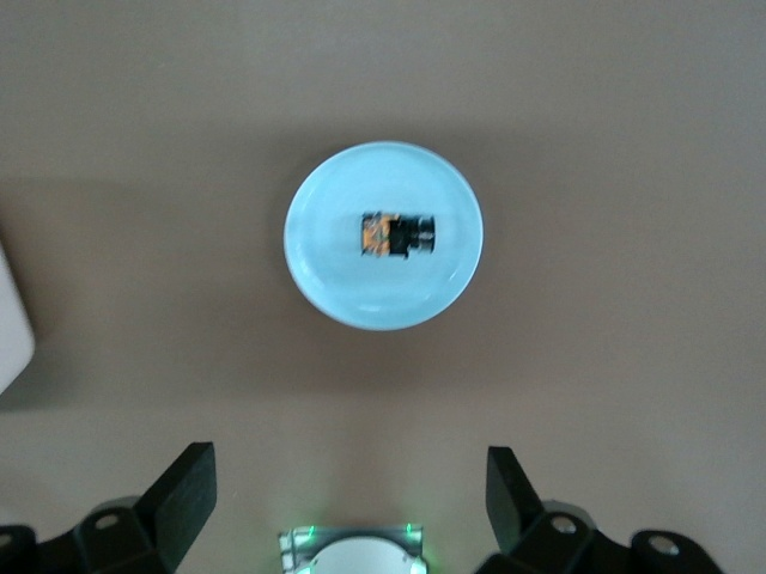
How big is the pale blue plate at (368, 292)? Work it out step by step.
Physical size ~ 18.6 cm
Opposite edges: (315, 305), (453, 167)
Size in the image = sqrt((453 - 315)**2 + (305 - 167)**2) = 195 px
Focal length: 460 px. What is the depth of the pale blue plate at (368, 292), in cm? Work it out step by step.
Distance from the camera = focal length * physical size / size in the image = 460 * 18.6 / 195 = 43.9 cm
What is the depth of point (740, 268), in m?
0.484
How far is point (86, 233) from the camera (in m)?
0.429
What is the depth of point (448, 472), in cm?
58.9
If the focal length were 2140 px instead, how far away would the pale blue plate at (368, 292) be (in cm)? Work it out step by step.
Distance from the camera = focal length * physical size / size in the image = 2140 * 18.6 / 195 = 204.1 cm
